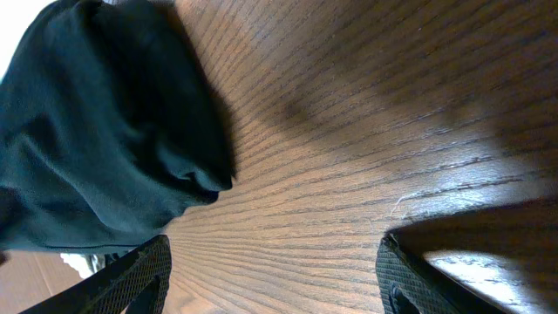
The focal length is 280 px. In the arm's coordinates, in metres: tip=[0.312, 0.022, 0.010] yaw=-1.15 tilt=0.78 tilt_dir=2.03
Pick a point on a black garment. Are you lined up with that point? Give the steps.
Black garment: pixel (115, 160)
Spot straight below the gripper: (325, 222)
Gap right in the picture ≈ -0.097 m
Gap up in the picture ≈ 0.008 m
Picture right, in the arm's axes = (cos(yaw), sin(yaw)) = (cos(-1.15), sin(-1.15)) = (0.408, -0.913)
Picture up, in the arm's axes = (-sin(yaw), cos(yaw)) = (0.913, 0.408)
Move = gap right · picture right + gap up · picture up = -0.097 · (0.408, -0.913) + 0.008 · (0.913, 0.408) = (-0.032, 0.092) m
New position = tip + move = (0.312, 0.022) + (-0.032, 0.092) = (0.280, 0.114) m
Distance to move = √((-0.032)² + 0.092²) = 0.097 m
Lined up (within 0.02 m)? 0.097 ≥ 0.02, so no
